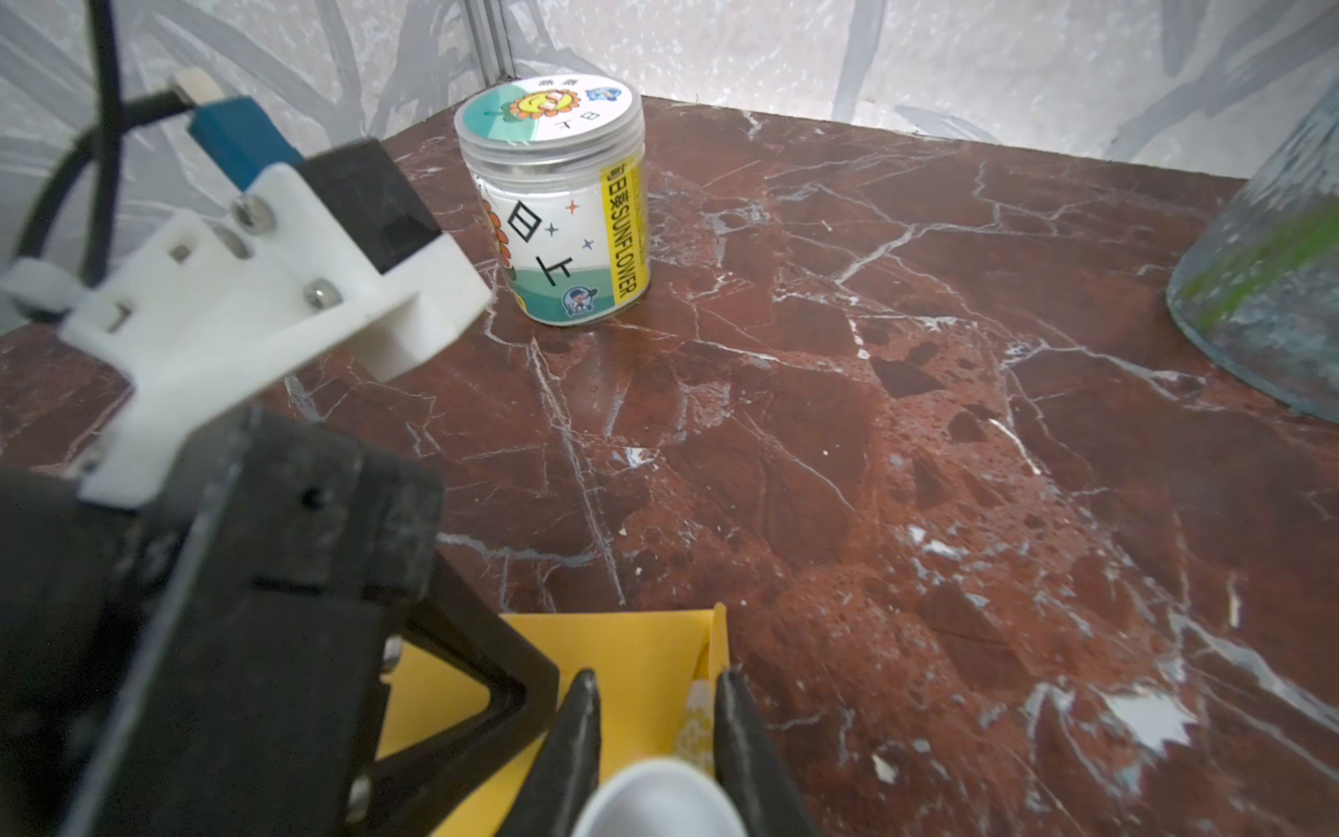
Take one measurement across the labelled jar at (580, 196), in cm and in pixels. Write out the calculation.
Physical size ≈ 7.3 cm
Endpoints: (485, 210), (643, 188)
Size in pixels = sqrt((643 - 485)^2 + (210 - 188)^2) = 160 px
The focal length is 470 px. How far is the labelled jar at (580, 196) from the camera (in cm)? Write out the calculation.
Distance from the camera = focal length * physical size / size in pixels = 470 * 7.3 / 160 = 21.4 cm
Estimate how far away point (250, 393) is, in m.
0.076
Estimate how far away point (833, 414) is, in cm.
20.5
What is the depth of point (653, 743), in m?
0.133
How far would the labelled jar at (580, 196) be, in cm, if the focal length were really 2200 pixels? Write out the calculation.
Distance from the camera = focal length * physical size / size in pixels = 2200 * 7.3 / 160 = 100.4 cm
